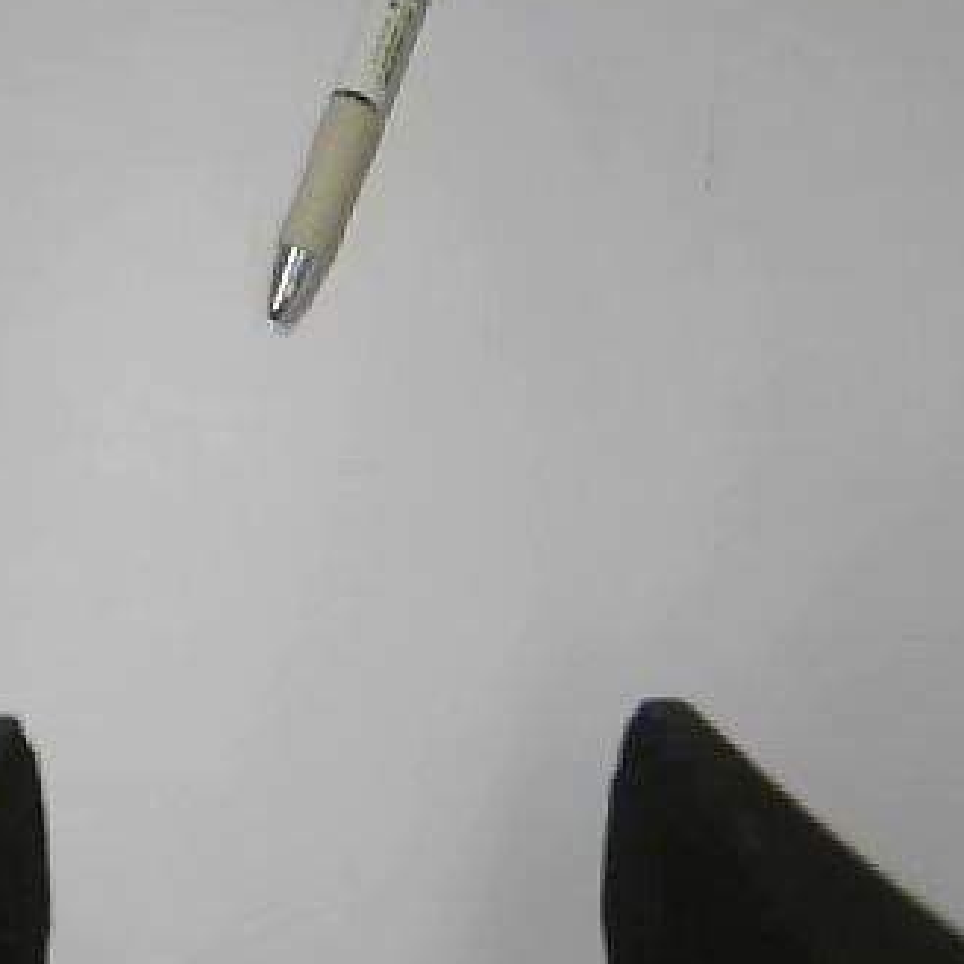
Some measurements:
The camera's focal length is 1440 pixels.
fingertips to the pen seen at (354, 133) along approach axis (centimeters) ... 22.4
